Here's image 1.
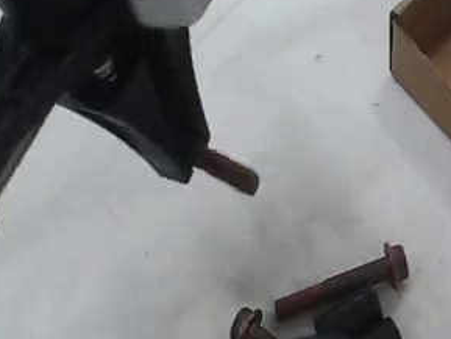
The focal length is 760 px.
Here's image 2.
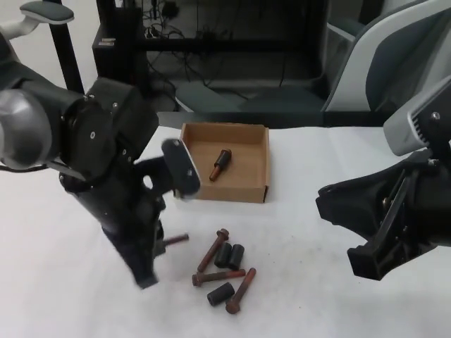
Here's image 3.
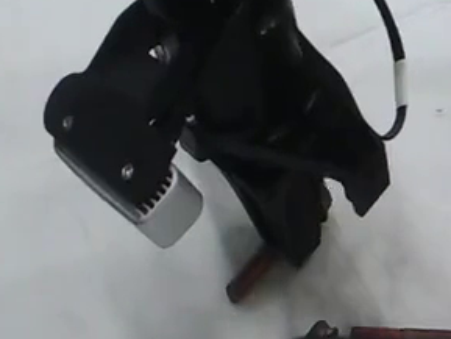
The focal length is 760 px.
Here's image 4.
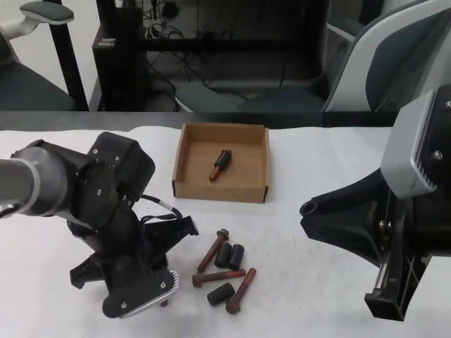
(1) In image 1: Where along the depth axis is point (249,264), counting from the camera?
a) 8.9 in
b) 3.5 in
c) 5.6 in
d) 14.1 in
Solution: d
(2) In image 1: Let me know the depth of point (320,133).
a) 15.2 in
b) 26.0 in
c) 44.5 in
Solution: a
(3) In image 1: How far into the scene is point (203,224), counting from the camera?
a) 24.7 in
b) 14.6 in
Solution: b
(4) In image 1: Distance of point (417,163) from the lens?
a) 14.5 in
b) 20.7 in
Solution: a
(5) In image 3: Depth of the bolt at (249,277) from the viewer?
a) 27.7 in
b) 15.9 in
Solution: b
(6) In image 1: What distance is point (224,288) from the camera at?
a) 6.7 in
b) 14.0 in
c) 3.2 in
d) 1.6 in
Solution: b
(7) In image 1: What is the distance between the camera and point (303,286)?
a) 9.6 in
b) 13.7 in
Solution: b
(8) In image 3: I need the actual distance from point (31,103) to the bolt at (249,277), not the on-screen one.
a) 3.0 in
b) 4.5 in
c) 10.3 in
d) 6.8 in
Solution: d
